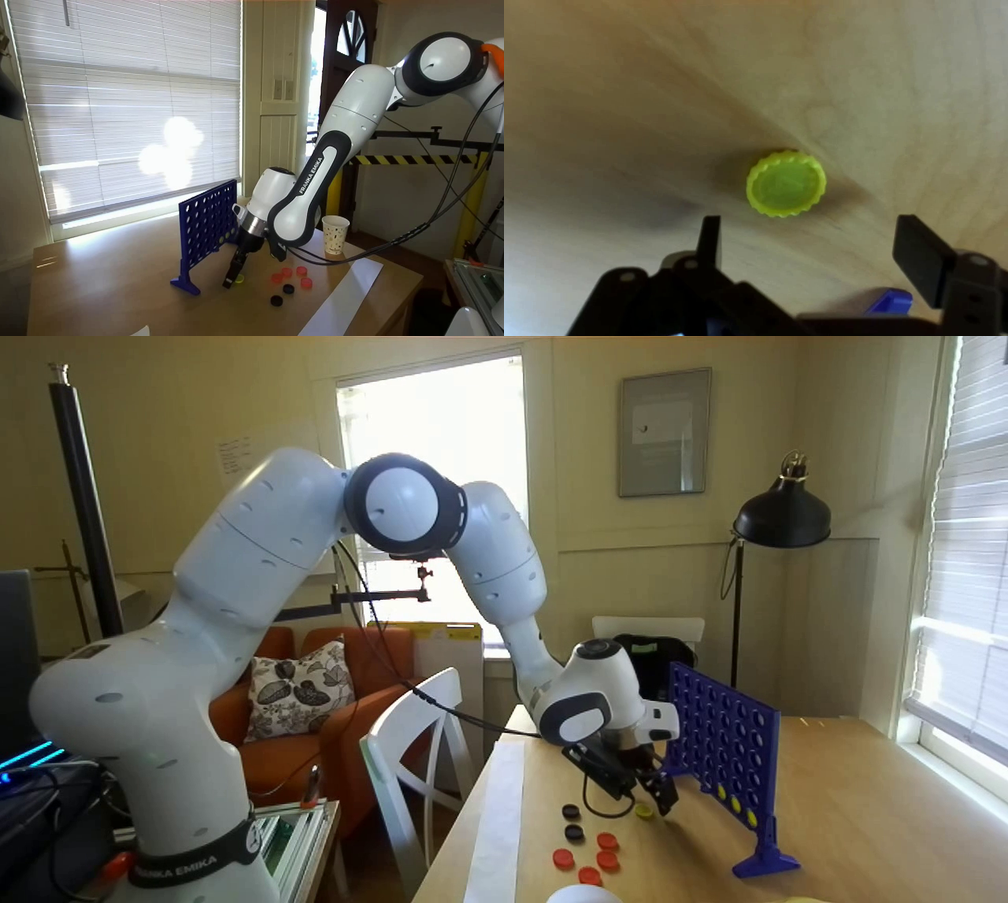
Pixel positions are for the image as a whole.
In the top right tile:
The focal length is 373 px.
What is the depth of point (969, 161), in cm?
15.4
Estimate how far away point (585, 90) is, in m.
0.121
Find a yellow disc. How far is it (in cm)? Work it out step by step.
Pixel: (786, 184)
Opposite edges: (745, 191), (826, 176)
Span in the image = √((826 − 745)² + (191 − 176)²) = 82 px
Real span ≈ 3.3 cm
Depth = focal length × real span ÷ span in the image = 373 × 3.3 ÷ 82 = 15.0 cm
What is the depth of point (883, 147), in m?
0.146
